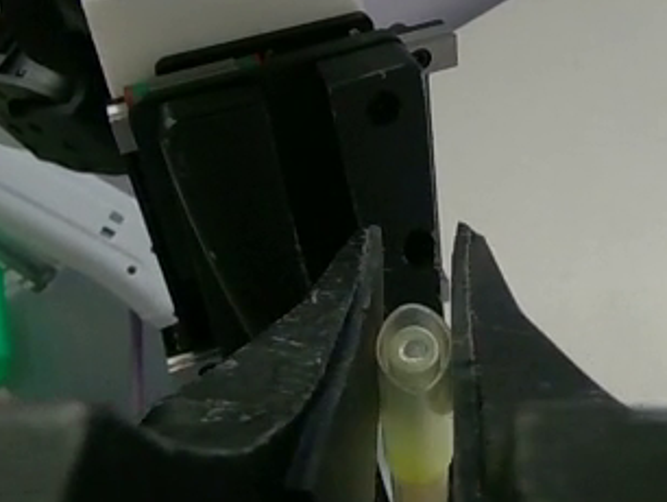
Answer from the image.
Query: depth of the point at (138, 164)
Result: 0.205 metres.
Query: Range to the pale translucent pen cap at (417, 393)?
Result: 0.133 metres.
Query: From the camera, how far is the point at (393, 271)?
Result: 0.194 metres.
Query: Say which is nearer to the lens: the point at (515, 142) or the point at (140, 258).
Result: The point at (140, 258).
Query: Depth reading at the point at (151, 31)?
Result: 0.185 metres.
